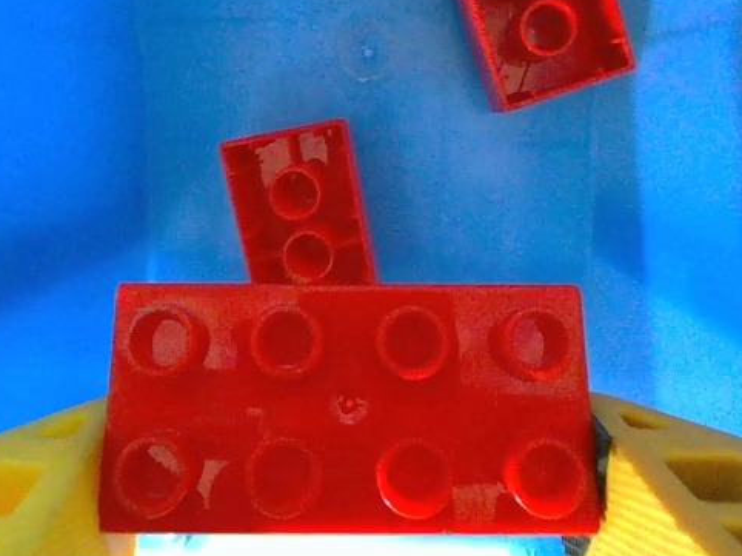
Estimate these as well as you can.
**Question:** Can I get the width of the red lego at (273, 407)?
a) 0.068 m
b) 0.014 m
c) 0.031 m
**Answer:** c

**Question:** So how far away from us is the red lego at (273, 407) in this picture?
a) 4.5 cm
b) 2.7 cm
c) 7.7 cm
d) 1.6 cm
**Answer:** c

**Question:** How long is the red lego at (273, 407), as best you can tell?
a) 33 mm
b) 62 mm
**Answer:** b

